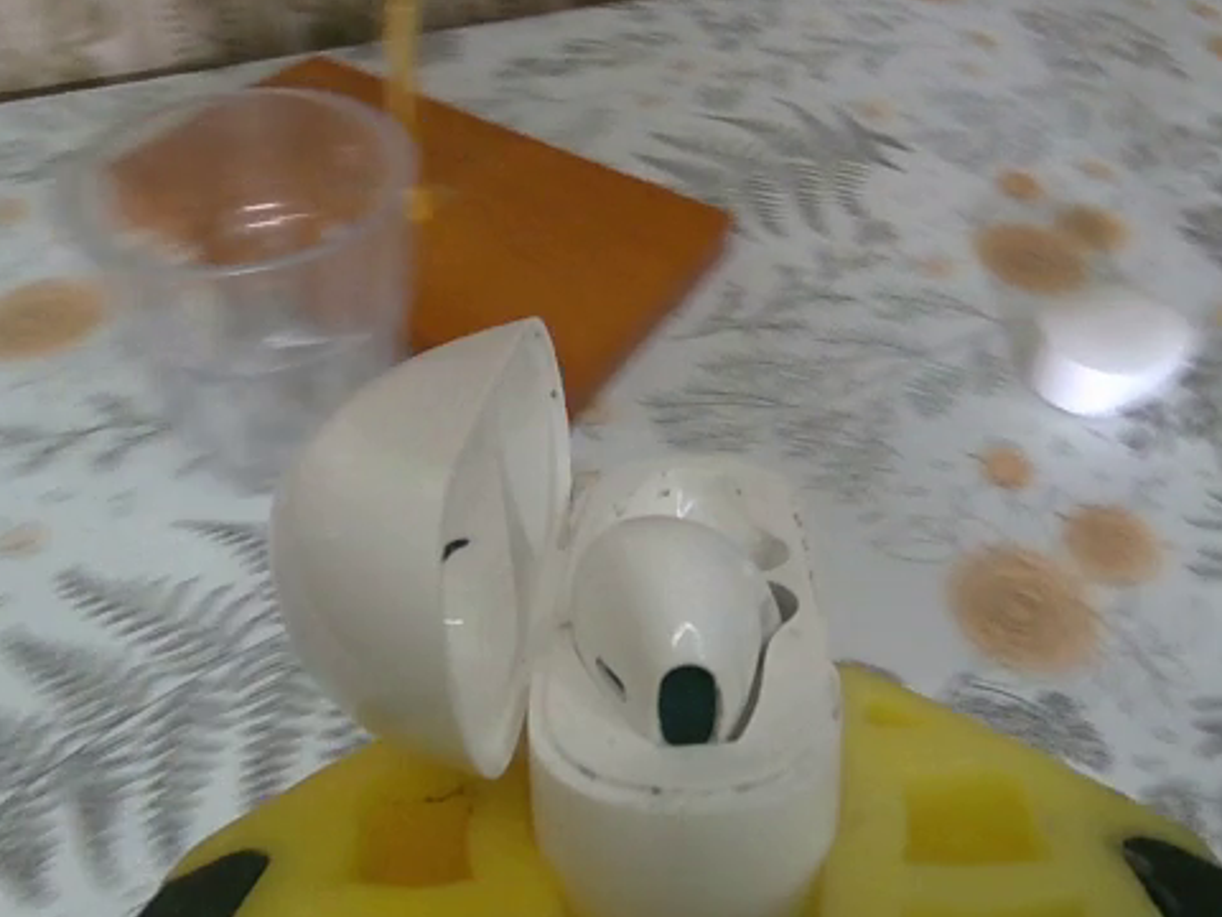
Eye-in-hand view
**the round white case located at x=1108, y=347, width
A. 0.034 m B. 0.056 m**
B.

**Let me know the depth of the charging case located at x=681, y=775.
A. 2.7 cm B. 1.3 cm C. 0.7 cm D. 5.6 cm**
D.

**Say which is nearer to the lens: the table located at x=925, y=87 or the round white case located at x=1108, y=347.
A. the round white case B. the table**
A.

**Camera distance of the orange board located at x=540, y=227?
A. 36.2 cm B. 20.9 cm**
A.

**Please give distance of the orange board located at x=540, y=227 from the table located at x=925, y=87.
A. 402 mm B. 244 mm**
B.

